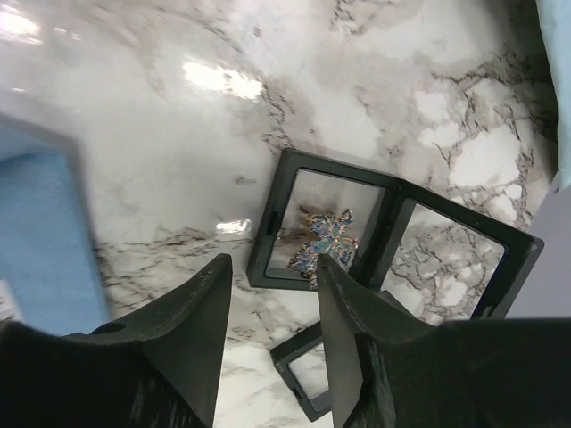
1. Sweeping left in the camera image, does the gripper travel toward or away from the small white tag at [9, 307]?
toward
2. If the small white tag at [9, 307] and the tiny brooch at [332, 241] swapped places, which one would move rightward in the picture, the tiny brooch at [332, 241] or the small white tag at [9, 307]?
the small white tag
